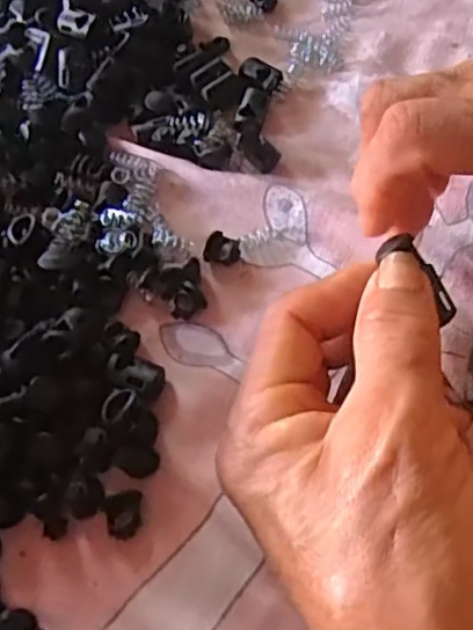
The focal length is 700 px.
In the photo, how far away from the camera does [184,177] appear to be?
0.997 feet

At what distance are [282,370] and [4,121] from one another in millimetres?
195

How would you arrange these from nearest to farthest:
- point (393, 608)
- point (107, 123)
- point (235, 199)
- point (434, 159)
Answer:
point (393, 608) → point (434, 159) → point (235, 199) → point (107, 123)

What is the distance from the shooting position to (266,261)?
0.286 meters

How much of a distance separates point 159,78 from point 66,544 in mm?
196

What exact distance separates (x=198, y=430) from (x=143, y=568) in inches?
1.74

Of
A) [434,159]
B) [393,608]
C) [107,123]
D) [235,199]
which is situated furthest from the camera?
[107,123]

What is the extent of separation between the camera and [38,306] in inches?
11.19

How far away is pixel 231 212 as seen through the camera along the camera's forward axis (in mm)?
297

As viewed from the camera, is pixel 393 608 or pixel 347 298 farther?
pixel 347 298

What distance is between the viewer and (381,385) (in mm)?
174

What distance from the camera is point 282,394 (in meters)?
0.197

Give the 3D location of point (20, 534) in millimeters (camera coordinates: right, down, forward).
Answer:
(-69, 69, 265)

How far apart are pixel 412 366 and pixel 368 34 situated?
0.212 meters

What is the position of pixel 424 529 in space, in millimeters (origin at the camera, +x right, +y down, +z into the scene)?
(42, 45, 159)

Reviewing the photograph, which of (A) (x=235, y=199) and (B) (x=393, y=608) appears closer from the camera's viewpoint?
(B) (x=393, y=608)

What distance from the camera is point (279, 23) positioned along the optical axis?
13.44 inches

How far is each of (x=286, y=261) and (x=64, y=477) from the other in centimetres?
10.9

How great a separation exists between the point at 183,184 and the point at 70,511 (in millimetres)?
132

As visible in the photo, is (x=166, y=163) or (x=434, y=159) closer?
(x=434, y=159)

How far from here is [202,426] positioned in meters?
0.262

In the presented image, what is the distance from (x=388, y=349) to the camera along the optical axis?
0.594 feet

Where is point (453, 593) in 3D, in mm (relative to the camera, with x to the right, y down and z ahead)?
(46, 57, 156)
